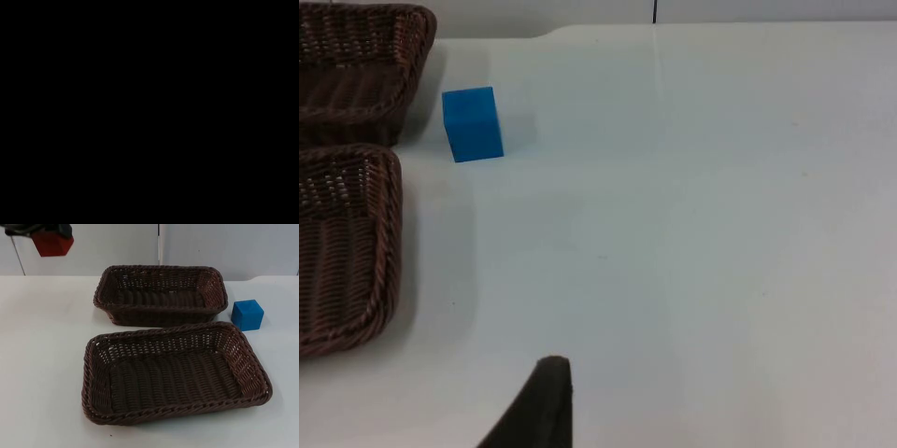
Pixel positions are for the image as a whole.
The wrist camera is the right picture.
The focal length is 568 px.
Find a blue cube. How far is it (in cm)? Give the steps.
Position in the image: (474, 124)
Opposite edges: (466, 89), (476, 160)
Size in pixels = sqrt((476 - 466)**2 + (160 - 89)**2) = 72 px
Physical size ~ 6.8 cm
Depth = focal length * physical size / size in pixels = 568 * 6.8 / 72 = 53.6 cm
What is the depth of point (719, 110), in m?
0.61
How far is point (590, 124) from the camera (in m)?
0.60
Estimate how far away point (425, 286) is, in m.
0.47
